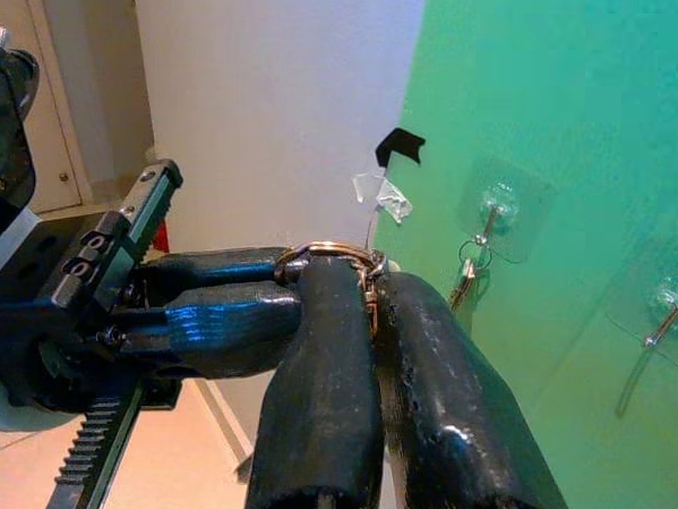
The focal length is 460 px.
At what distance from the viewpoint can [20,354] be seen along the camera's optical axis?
11.4 cm

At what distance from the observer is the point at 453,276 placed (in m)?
0.310

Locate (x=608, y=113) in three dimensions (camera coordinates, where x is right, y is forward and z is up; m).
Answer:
(0.121, 0.205, 0.063)

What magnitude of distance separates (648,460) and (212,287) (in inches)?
9.57

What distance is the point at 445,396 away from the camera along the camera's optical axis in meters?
0.061

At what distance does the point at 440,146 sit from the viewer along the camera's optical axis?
28.9 centimetres

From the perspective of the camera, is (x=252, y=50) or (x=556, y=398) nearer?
(x=556, y=398)

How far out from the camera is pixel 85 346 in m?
0.117

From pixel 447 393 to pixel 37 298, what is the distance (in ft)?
0.326

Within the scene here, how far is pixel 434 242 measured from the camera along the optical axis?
317 mm

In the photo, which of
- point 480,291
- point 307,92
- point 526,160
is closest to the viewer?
point 526,160

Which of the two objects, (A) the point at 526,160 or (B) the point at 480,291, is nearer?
(A) the point at 526,160

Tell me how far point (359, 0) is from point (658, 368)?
0.289 metres

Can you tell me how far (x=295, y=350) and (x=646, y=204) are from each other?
20.0 cm

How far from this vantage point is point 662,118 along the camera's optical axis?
0.621ft

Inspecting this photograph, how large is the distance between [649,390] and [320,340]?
227 millimetres

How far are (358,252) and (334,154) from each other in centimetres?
30.3

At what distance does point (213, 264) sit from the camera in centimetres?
12.7

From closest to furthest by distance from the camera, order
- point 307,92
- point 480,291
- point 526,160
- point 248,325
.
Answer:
point 248,325 < point 526,160 < point 480,291 < point 307,92

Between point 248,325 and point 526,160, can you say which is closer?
point 248,325

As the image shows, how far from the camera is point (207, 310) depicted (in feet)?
0.361

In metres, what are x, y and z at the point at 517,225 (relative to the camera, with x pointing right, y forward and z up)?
(0.101, 0.259, 0.017)

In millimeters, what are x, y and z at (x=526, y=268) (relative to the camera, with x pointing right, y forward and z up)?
(107, 262, -8)
